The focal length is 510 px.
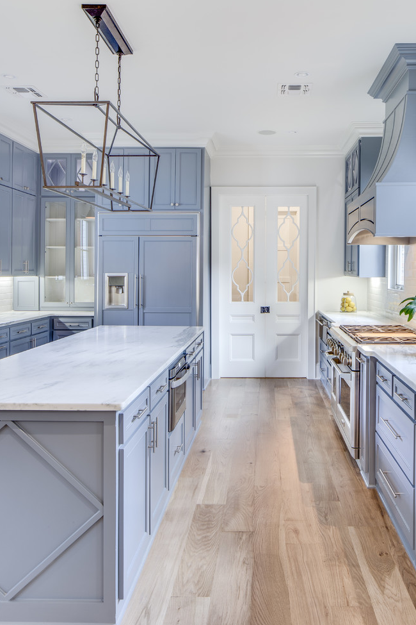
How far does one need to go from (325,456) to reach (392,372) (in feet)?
4.32

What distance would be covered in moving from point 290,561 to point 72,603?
3.38ft

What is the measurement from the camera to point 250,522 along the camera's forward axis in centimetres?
279

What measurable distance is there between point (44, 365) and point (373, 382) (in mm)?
1943

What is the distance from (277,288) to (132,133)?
2481mm

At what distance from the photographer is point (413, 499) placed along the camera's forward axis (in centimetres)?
229

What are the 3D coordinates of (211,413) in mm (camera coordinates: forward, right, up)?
(4932, 34, -966)

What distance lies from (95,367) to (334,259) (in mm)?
4332

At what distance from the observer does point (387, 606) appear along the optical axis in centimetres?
205

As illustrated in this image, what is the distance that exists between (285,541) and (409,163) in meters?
2.45

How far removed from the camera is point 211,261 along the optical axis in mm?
6372

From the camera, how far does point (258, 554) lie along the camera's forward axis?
2.46 m

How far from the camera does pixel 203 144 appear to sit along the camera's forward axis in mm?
5589

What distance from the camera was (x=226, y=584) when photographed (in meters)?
2.21

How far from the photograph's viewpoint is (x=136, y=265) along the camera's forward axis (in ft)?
18.6

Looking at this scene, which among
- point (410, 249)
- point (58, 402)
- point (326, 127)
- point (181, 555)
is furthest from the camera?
point (326, 127)

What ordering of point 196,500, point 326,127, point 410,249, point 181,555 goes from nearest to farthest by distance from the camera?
point 181,555 → point 196,500 → point 410,249 → point 326,127

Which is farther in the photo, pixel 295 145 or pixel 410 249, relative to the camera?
pixel 295 145

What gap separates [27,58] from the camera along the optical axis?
11.9ft

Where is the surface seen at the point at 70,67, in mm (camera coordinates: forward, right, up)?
(3812, -1023, 1814)

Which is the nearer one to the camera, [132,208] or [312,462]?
[312,462]

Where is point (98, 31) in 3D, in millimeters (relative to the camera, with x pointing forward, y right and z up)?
(3109, -660, 1700)

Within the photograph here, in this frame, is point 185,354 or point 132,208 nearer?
point 185,354
